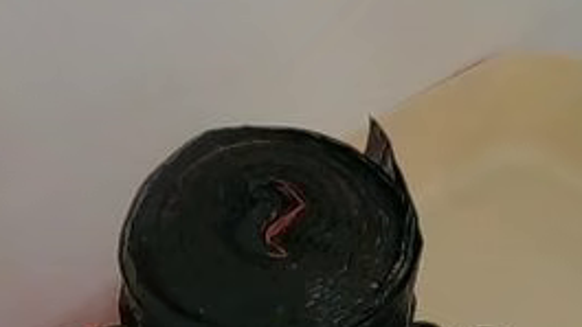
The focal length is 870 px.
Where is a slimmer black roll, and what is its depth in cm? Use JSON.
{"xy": [269, 238], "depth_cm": 14.9}
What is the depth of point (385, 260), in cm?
14.5
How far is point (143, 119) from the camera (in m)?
0.368
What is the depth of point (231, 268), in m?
0.146
